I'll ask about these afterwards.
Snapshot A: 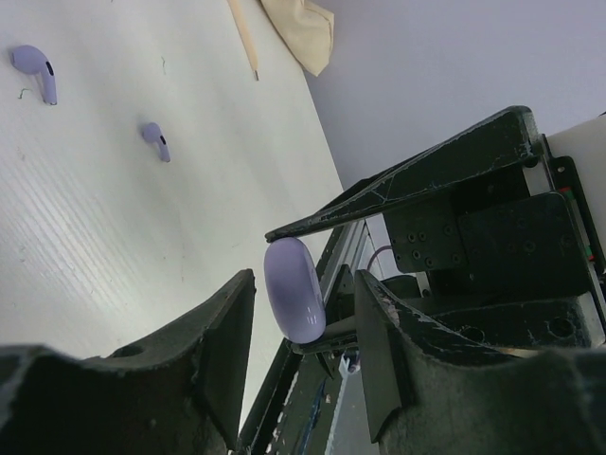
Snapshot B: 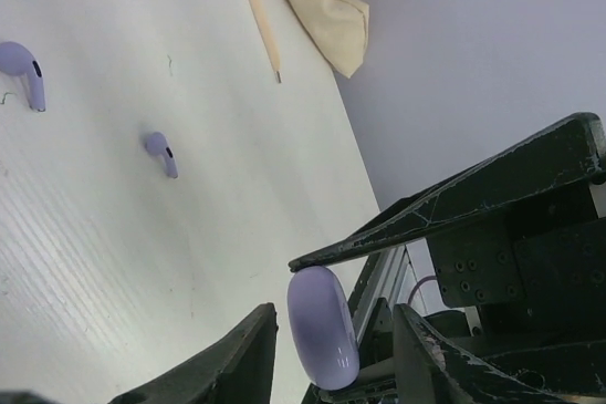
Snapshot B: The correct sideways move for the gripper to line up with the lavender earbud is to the left.
